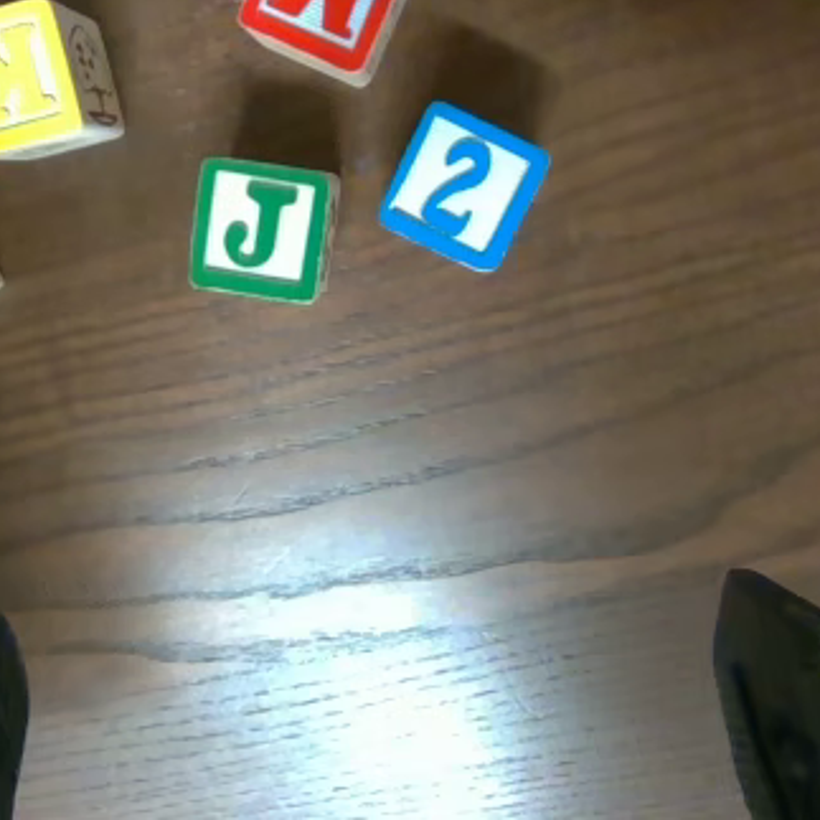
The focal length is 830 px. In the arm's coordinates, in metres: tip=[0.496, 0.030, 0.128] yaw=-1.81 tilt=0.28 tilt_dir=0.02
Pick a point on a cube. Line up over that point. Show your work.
Cube: at (26, 72)
Where the gripper would land: (381, 409)
Gap right in the image ≈ -0.080 m
Gap up in the image ≈ 0.084 m
Image right, in the arm's axes = (cos(yaw), sin(yaw)) = (cos(-1.81), sin(-1.81)) = (-0.237, -0.972)
Image up, in the arm's axes = (-sin(yaw), cos(yaw)) = (0.972, -0.237)
Move = gap right × image right + gap up × image up = -0.080 × (-0.237, -0.972) + 0.084 × (0.972, -0.237) = (0.101, 0.058) m
New position = tip + move = (0.496, 0.030) + (0.101, 0.058) = (0.597, 0.088) m
Length of the move = √(0.101² + 0.058²) = 0.116 m
Lined up before the move (within 0.02 m)? 0.116 ≥ 0.02, so no
